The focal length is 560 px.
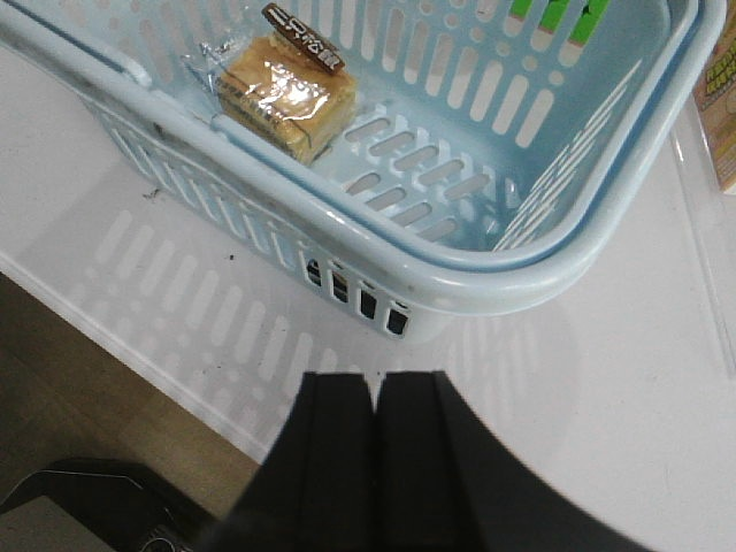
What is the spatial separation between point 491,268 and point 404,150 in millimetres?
253

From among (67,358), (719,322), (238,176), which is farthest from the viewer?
(67,358)

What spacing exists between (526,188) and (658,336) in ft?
0.44

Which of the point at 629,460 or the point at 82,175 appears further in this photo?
the point at 82,175

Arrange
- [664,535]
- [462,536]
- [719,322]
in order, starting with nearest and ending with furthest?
[462,536] → [664,535] → [719,322]

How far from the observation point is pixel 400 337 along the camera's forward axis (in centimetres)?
34.7

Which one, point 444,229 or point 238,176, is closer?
point 238,176

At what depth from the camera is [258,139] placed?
0.21 meters

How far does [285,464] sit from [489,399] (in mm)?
297

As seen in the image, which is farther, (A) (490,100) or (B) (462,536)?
(A) (490,100)

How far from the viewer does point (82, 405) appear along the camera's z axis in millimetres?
1078

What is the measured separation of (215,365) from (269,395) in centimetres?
4.0

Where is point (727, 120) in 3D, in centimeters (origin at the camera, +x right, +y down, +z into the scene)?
(26.6, -10.4, 41.9)

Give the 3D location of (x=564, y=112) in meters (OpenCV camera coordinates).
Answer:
(0.125, -0.094, 0.356)

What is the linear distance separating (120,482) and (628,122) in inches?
39.42

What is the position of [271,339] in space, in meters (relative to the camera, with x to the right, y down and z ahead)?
(-0.060, 0.050, 0.368)

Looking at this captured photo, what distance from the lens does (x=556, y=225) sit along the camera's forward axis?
200 millimetres

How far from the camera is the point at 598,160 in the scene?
8.46 inches

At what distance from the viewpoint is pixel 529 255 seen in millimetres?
191

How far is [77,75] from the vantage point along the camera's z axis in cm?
21.8

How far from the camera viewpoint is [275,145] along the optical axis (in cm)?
38.0

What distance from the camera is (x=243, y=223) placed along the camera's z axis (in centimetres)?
34.5

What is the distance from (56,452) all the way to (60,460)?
17 mm
